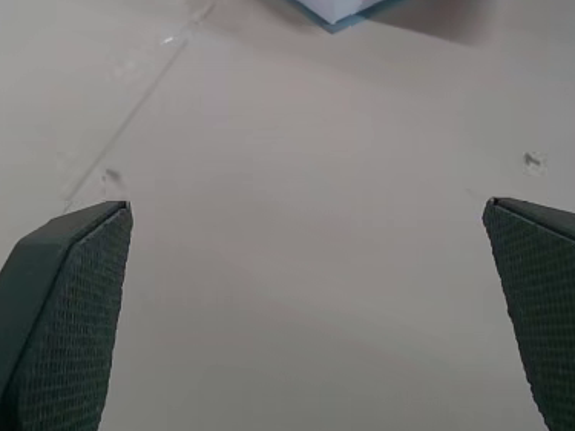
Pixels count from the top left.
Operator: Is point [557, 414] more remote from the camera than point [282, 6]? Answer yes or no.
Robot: No.
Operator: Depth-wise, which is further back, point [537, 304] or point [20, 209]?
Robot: point [20, 209]
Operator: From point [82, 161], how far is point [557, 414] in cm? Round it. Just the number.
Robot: 25
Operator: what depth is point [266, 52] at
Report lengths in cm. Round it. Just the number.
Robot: 34
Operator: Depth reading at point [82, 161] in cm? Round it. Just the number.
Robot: 29
